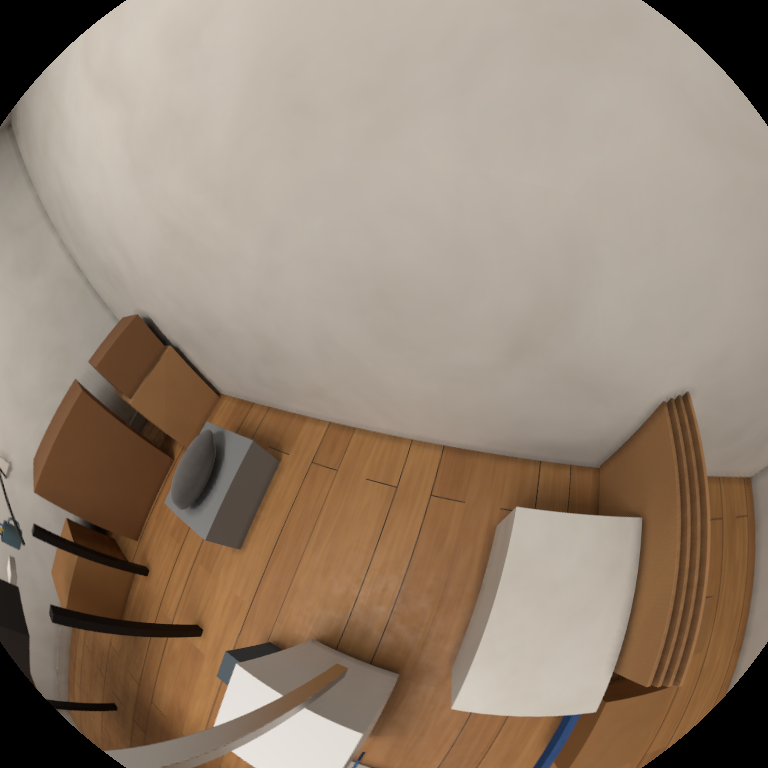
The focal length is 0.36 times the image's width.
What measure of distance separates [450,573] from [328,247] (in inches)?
39.17

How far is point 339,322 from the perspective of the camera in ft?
2.227

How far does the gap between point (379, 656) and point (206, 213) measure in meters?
1.385

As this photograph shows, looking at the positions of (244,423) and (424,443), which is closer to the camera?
(424,443)

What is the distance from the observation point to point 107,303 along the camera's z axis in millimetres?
1158

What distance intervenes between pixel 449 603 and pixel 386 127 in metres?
1.183

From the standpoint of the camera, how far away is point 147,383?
1053mm

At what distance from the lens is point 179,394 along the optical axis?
1249 millimetres

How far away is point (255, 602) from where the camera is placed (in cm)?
78.2

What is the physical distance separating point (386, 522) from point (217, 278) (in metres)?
0.980

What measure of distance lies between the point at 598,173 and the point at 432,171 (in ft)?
0.815

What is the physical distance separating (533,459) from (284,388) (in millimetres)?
1041

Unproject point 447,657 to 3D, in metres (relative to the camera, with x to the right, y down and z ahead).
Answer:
(0.204, 0.880, 0.571)

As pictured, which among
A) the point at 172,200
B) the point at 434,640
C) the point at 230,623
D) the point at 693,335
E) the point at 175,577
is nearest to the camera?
the point at 693,335

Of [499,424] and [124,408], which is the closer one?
[499,424]

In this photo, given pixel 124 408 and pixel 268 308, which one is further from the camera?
pixel 124 408

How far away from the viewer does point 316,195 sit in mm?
410

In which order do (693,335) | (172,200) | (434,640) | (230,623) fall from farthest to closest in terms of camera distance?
(230,623)
(434,640)
(172,200)
(693,335)

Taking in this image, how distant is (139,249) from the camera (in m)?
0.648

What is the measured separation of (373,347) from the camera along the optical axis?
71.7cm

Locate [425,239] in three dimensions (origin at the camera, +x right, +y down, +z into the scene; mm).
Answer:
(71, -247, 429)

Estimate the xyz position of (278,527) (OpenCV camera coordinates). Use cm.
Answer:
(-43.1, 58.6, 97.9)

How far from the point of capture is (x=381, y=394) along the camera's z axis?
2.944 feet
